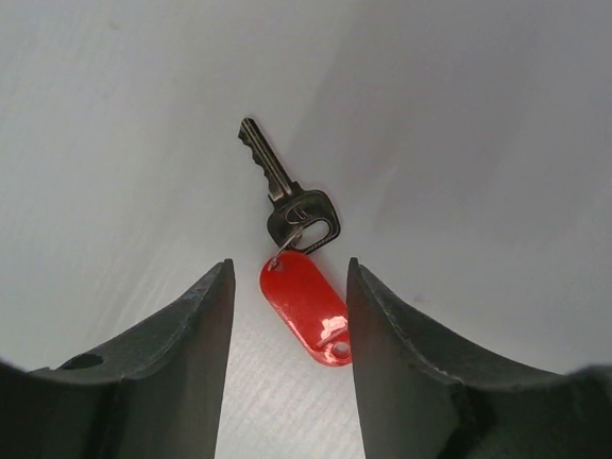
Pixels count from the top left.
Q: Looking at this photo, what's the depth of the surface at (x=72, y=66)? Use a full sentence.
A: From the lens, the surface at (x=72, y=66) is about 16.6 cm away.
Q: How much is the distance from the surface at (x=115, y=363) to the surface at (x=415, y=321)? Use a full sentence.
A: The distance of the surface at (x=115, y=363) from the surface at (x=415, y=321) is about 6.0 cm.
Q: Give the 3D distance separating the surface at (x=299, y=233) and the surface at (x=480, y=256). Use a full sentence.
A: The surface at (x=299, y=233) and the surface at (x=480, y=256) sit about 6.6 cm from each other.
